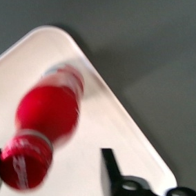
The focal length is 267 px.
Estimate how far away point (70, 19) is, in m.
0.31
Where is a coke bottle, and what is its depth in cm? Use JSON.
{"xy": [40, 127], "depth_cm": 16.1}
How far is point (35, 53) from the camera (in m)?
0.32
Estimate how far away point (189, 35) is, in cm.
30.1
